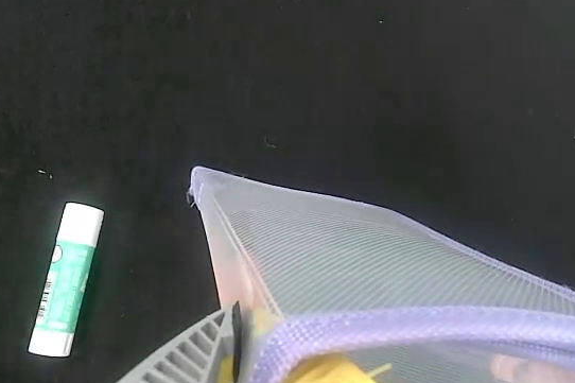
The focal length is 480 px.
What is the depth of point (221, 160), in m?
0.305
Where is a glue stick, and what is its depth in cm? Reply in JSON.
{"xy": [67, 279], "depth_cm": 26.4}
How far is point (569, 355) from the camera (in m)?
0.131
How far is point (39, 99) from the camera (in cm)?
28.1
